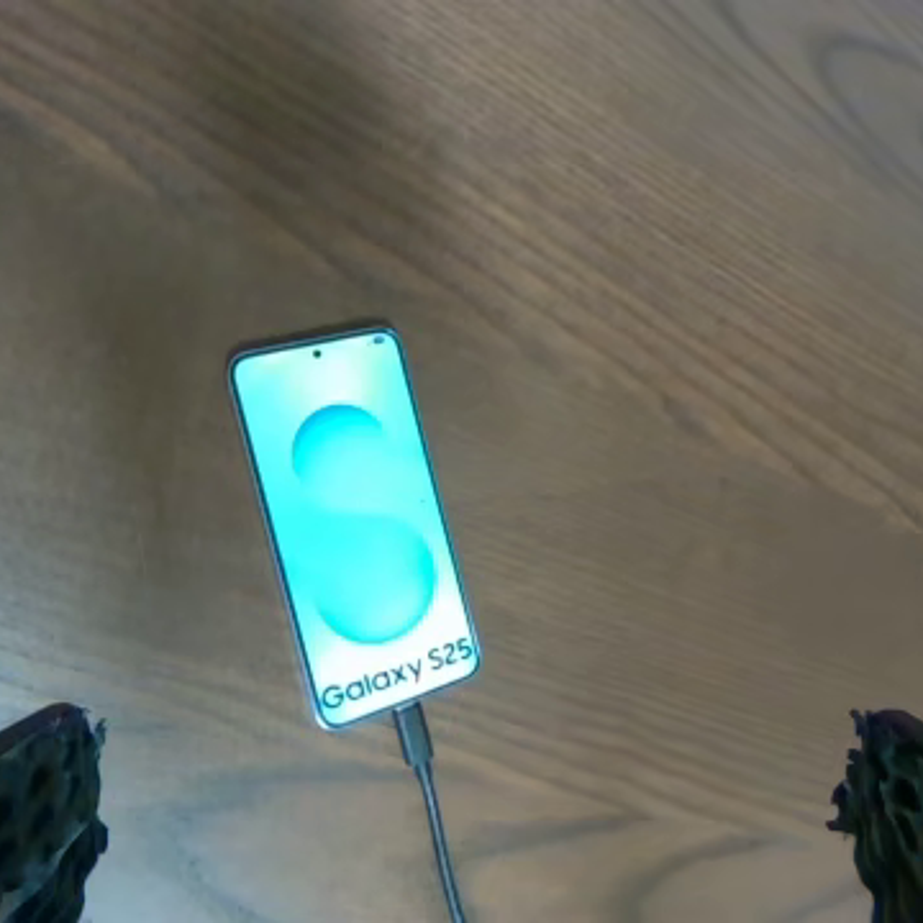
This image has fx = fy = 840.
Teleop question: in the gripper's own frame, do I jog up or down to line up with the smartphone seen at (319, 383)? down
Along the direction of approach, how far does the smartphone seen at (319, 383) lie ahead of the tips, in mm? 229
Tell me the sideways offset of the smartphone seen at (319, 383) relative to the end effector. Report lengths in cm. left 5.8
